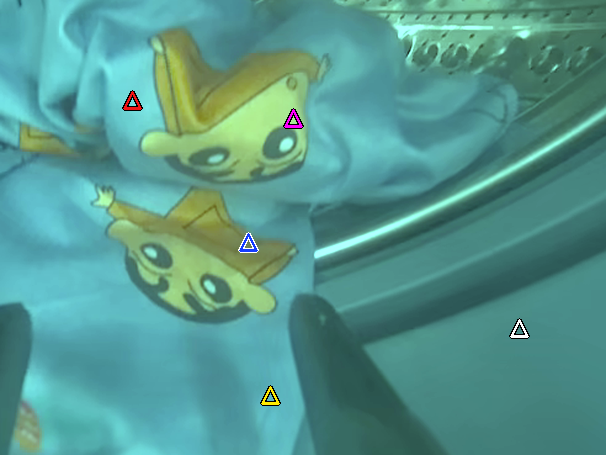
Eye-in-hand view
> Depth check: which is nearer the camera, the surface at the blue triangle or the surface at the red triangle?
The surface at the red triangle.
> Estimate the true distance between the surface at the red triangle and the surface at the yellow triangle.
Around 7.2 centimetres.
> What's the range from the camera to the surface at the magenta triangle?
Around 14.5 centimetres.
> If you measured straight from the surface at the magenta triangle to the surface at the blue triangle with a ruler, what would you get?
Around 3.7 centimetres.
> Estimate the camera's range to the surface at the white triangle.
Around 13.8 centimetres.
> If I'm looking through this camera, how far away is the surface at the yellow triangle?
Around 13.3 centimetres.
